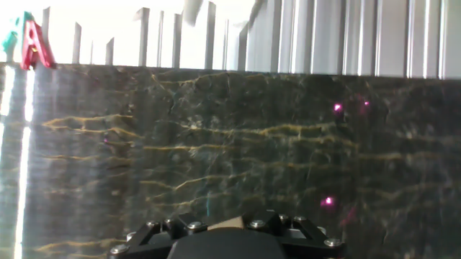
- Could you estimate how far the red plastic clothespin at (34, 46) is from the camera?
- 0.380 m.
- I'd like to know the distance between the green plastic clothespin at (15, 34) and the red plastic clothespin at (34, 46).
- 0.029 m.
